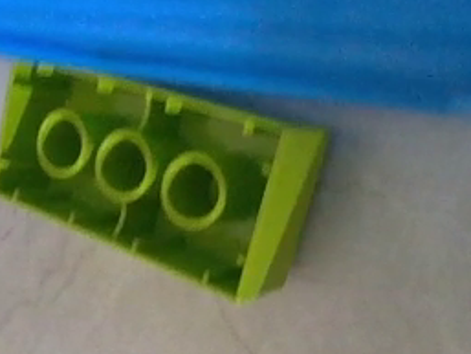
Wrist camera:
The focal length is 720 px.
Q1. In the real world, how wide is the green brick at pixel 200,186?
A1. 1.2 inches

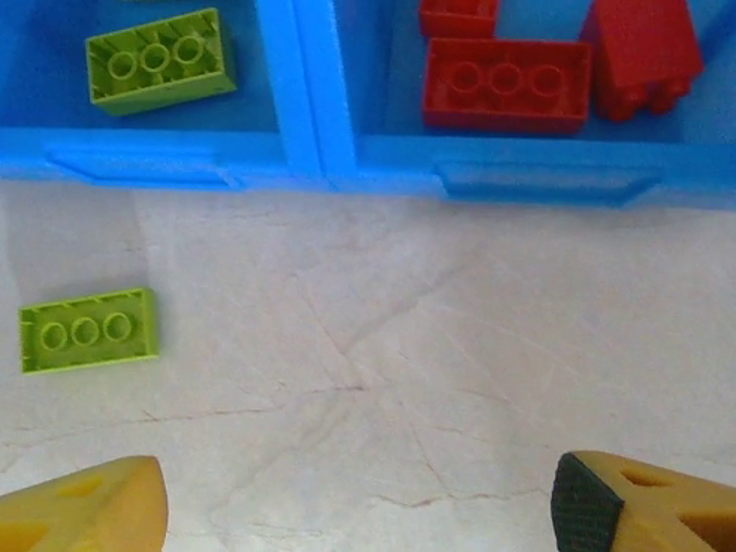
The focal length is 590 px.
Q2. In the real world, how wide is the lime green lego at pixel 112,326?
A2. 1.2 inches

